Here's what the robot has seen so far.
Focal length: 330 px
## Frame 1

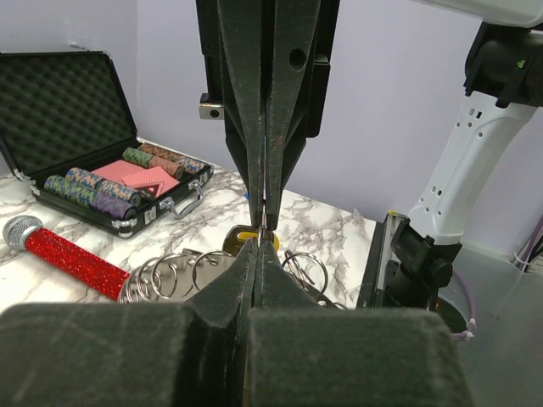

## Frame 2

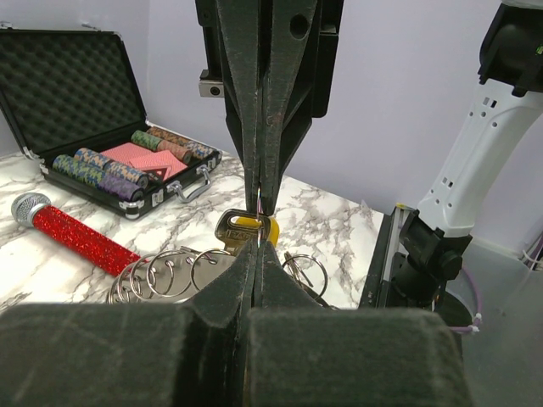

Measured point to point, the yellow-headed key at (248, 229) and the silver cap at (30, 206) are 45.4 centimeters apart.
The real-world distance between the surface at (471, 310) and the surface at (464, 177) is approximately 27.1 centimeters.
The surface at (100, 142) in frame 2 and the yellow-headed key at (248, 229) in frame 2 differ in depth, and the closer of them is the yellow-headed key at (248, 229) in frame 2.
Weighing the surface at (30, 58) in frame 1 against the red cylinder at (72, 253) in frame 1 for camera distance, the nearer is the red cylinder at (72, 253) in frame 1.
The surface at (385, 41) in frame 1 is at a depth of 66.4 centimeters.
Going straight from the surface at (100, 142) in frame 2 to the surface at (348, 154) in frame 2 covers 55.2 centimeters.
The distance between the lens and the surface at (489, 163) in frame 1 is 39.4 centimeters.
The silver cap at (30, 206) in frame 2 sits 46.8 centimeters from the camera.
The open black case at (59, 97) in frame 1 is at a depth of 64.1 centimeters.
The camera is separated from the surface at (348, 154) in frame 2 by 79.6 centimeters.
